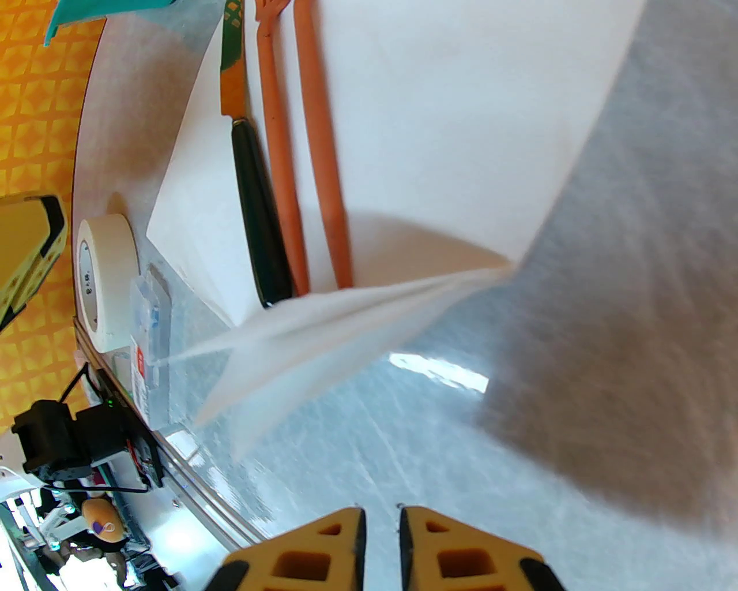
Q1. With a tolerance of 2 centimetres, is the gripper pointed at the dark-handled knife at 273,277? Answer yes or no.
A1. no

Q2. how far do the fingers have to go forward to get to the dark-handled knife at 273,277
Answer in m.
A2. Roughly 0.074 metres.

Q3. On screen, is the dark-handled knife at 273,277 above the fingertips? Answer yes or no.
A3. Yes.

